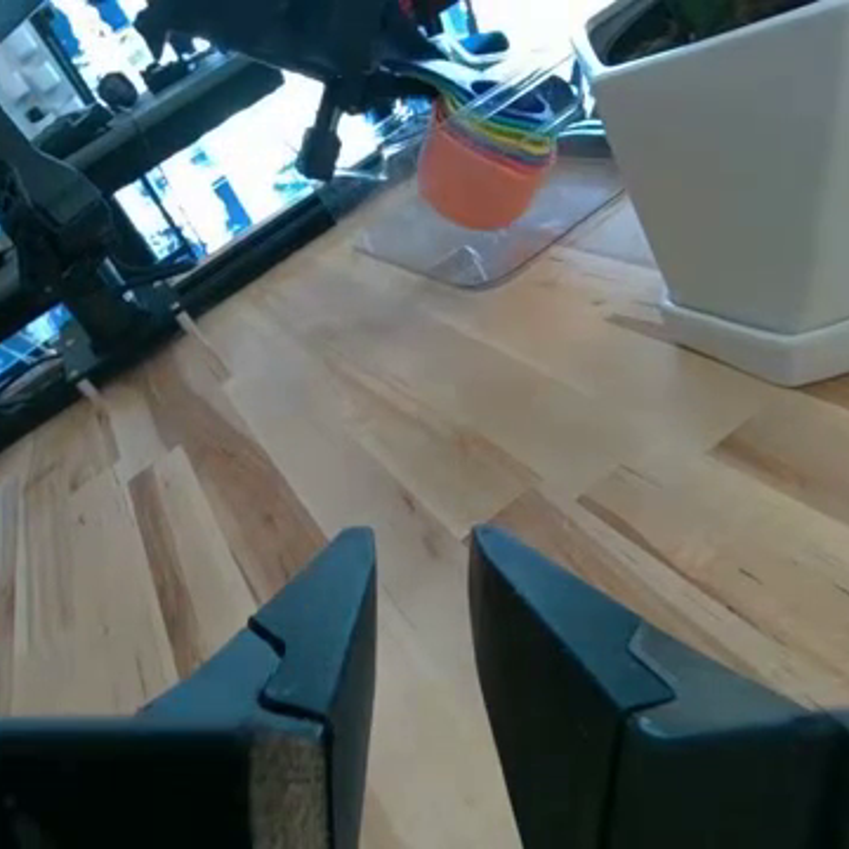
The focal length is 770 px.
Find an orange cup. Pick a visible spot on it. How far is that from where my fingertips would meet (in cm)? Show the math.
Where the fingertips would meet: pixel (432, 558), depth ≈ 10.9 cm
Orange cup: pixel (475, 187), depth ≈ 47.4 cm
Forward = object depth − fingertip depth = 47.4 − 10.9 = 36.5 cm
Right of the fingertips ≈ 6.2 cm
Down from the fingertips ≈ -16.7 cm
Straight-line distance = √(forward² + right² + down²) = √(36.5² + 6.2² + (-16.7)²) = 40.6 cm
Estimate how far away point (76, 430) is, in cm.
64.3
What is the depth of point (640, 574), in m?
0.263
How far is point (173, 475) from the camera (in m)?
0.493
